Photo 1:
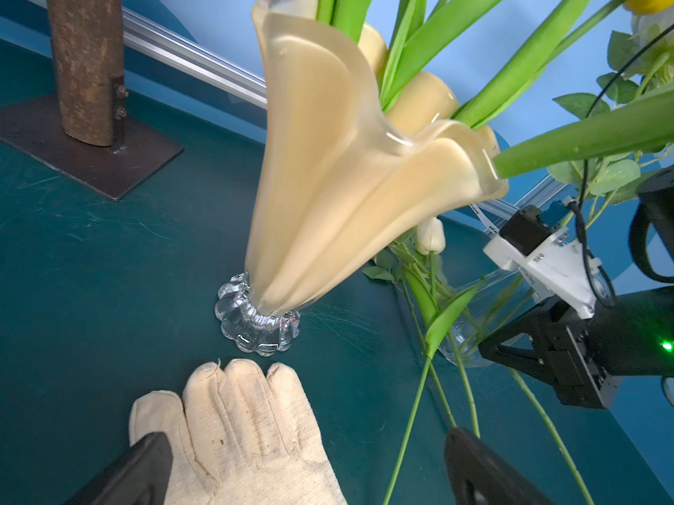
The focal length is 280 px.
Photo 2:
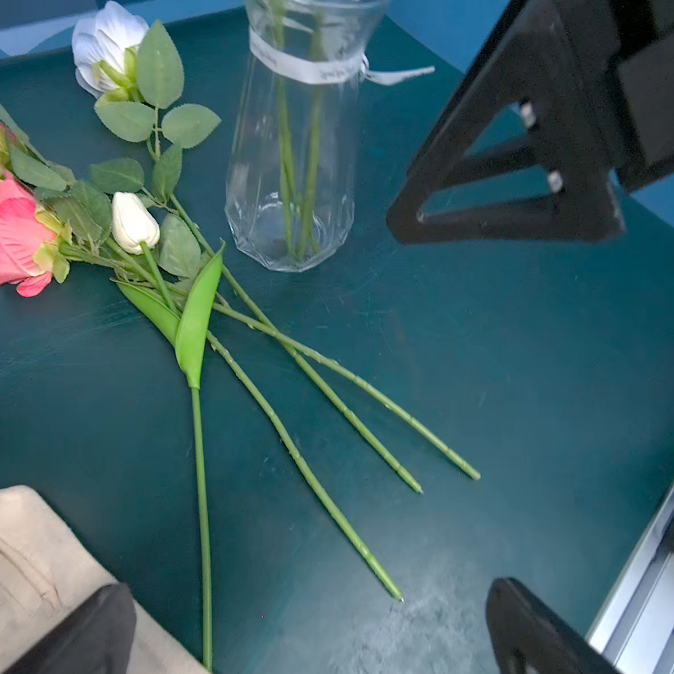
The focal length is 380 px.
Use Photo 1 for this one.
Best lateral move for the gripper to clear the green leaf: left.
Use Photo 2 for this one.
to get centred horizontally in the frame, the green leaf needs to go right.
